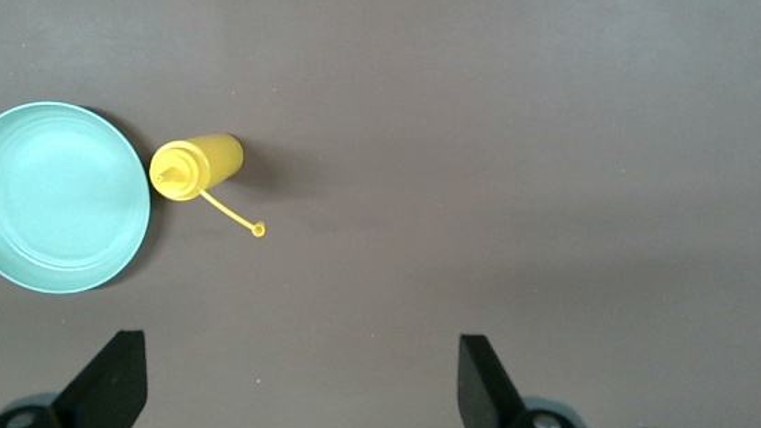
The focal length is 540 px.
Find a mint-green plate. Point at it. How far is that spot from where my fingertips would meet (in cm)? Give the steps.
Where the fingertips would meet: pixel (306, 345), depth ≈ 16.4 cm
Mint-green plate: pixel (54, 200), depth ≈ 56.1 cm
Forward = object depth − fingertip depth = 56.1 − 16.4 = 39.7 cm
Right of the fingertips ≈ -29.3 cm
Down from the fingertips ≈ -0.8 cm
Distance = √(forward² + right² + down²) = √(39.7² + (-29.3)² + (-0.8)²) = 49.3 cm
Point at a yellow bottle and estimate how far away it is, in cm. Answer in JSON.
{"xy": [187, 169], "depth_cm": 40.7}
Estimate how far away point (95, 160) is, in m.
0.555
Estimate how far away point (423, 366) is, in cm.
57.5
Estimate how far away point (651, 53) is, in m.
0.538
